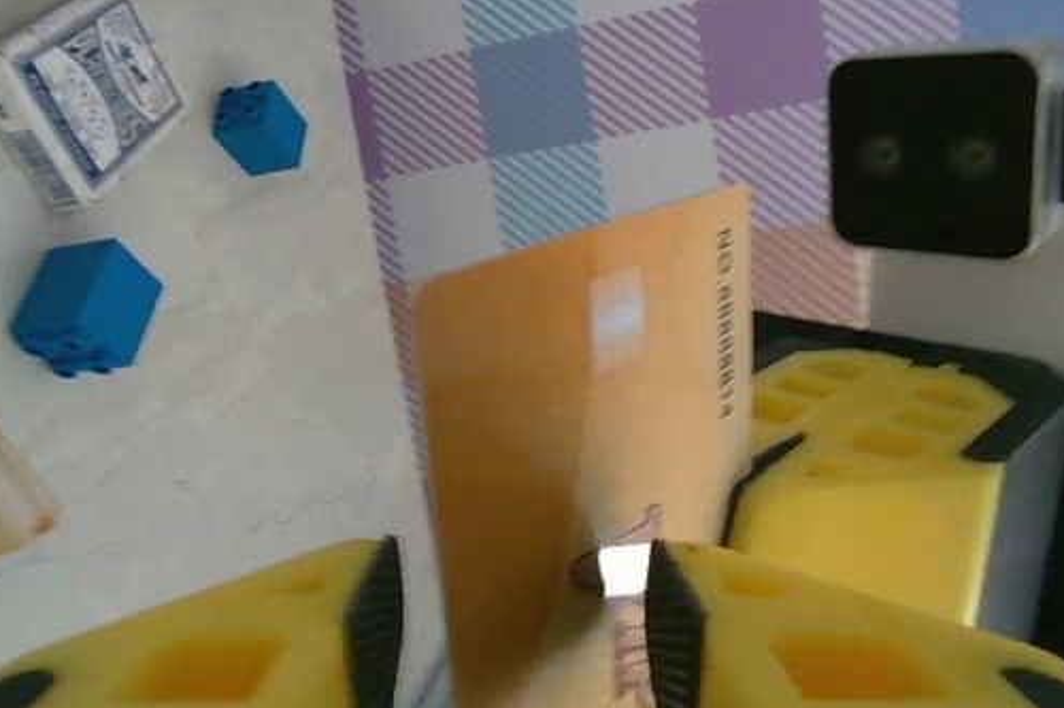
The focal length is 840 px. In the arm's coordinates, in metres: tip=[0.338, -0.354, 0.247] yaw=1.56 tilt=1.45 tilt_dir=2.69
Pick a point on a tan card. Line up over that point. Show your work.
Tan card: pixel (571, 439)
Going straight down, the gripper lands at: (524, 584)
Gap right in the image ≈ -0.013 m (as if seen from straight overhead; perspective puts the point's pixel right of the landing spot)
Gap up in the image ≈ 0.010 m
Image right, in the arm's axes = (cos(yaw), sin(yaw)) = (cos(1.56), sin(1.56)) = (0.011, 1.000)
Image up, in the arm's axes = (-sin(yaw), cos(yaw)) = (-1.000, 0.011)
Move = gap right × image right + gap up × image up = -0.013 × (0.011, 1.000) + 0.010 × (-1.000, 0.011) = (-0.010, -0.013) m
Target = tip + move = (0.338, -0.354) + (-0.010, -0.013) = (0.328, -0.367) m
Length of the move = √((-0.010)² + (-0.013)²) = 0.016 m
Lined up already (within 0.02 m)? 0.016 < 0.02, so yes
